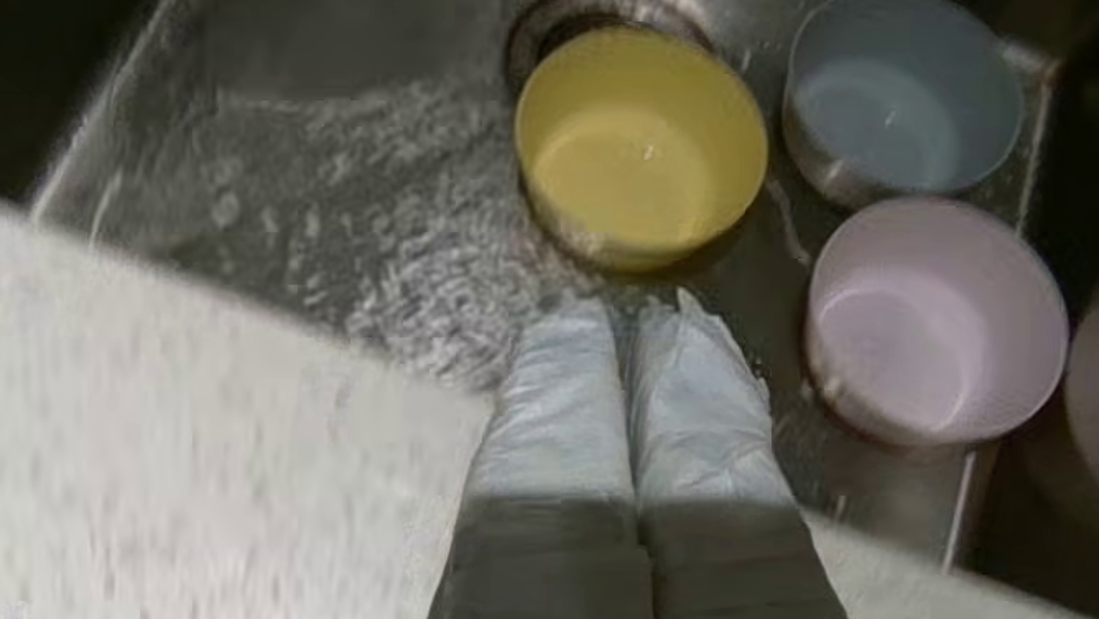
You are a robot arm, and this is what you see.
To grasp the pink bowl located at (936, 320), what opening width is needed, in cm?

10.4 cm or so.

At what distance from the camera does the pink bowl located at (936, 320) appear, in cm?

Roughly 46.1 cm from the viewpoint.

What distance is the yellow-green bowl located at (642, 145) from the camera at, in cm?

49.4 cm, roughly.

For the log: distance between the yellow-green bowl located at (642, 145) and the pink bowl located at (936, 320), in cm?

Approximately 15.2 cm.

